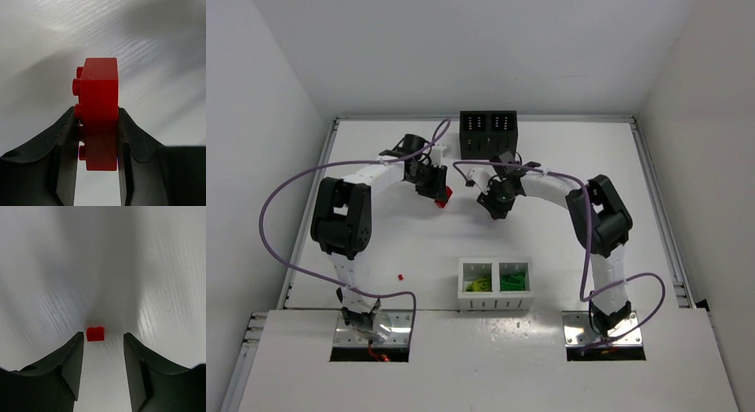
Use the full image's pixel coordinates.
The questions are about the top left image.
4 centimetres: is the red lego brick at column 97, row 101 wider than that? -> No
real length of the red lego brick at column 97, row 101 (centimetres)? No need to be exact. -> 7
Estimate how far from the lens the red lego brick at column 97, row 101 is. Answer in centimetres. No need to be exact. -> 12
